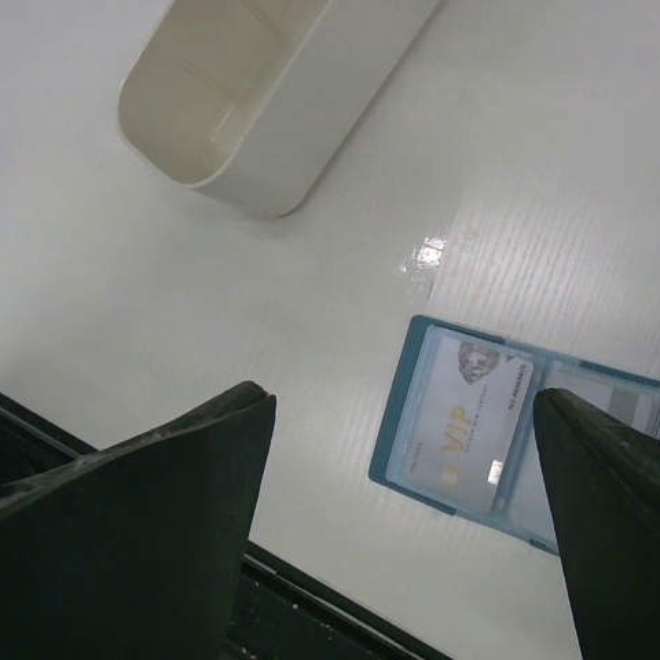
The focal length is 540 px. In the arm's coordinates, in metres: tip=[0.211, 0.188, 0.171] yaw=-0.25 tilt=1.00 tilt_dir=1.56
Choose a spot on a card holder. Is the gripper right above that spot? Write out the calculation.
Card holder: pixel (455, 447)
Spot straight below the gripper: (503, 385)
Offset right in the picture ≈ -0.026 m
Offset up in the picture ≈ -0.035 m
Picture right, in the arm's axes = (cos(yaw), sin(yaw)) = (cos(-0.25), sin(-0.25)) = (0.969, -0.247)
Picture up, in the arm's axes = (-sin(yaw), cos(yaw)) = (0.247, 0.969)
Move = offset right × picture right + offset up × picture up = -0.026 × (0.969, -0.247) + (-0.035) × (0.247, 0.969) = (-0.034, -0.027) m
New position = tip + move = (0.211, 0.188) + (-0.034, -0.027) = (0.177, 0.161) m
Distance to move = √((-0.034)² + (-0.027)²) = 0.043 m
Lined up (within 0.02 m)? 0.043 ≥ 0.02, so no
